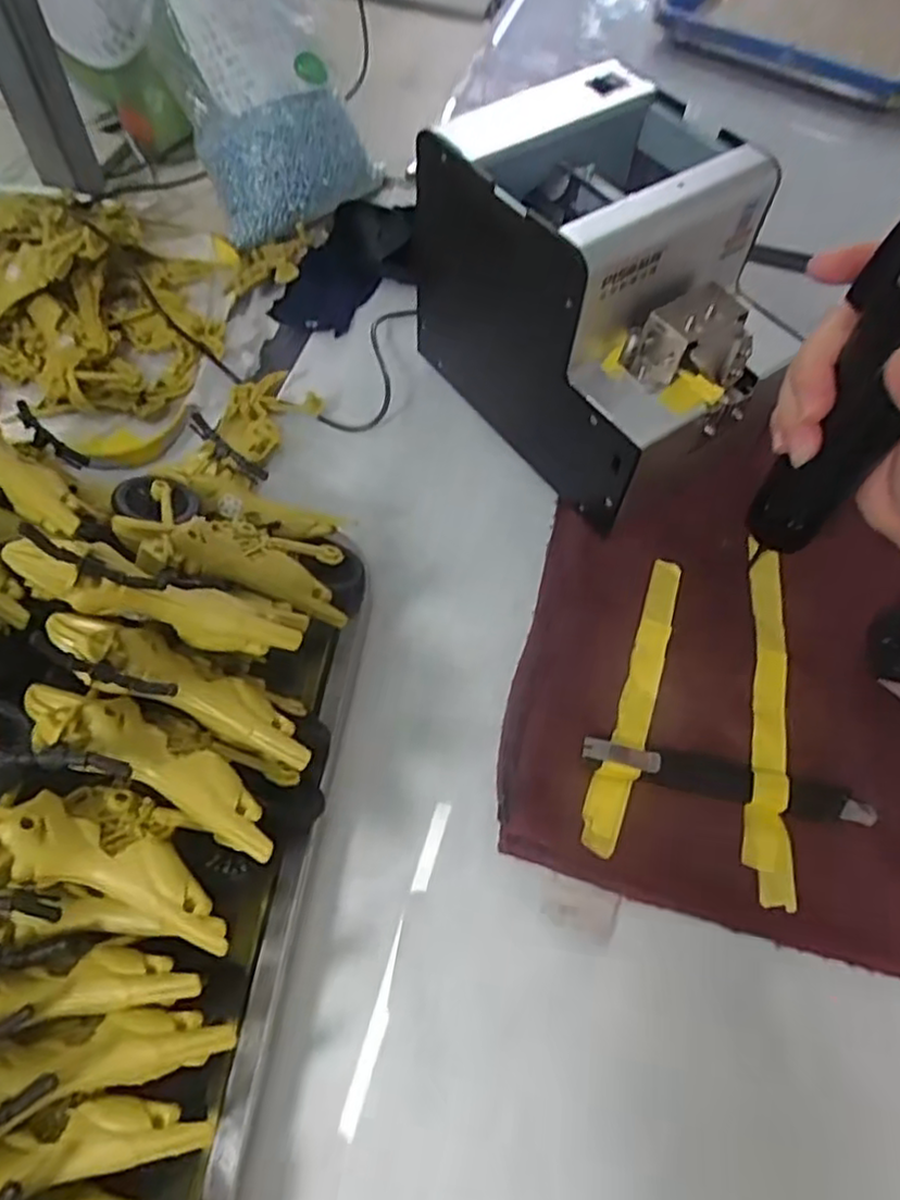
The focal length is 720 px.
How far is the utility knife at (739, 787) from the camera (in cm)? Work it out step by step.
Edge pixels: (581, 747), (876, 815)
Real span across the view: about 14.1 cm
Span in the image = sqrt((876 - 581)^2 + (815 - 747)^2) = 303 px
Distance = focal length * real span / span in the image = 720 * 14.1 / 303 = 33.5 cm
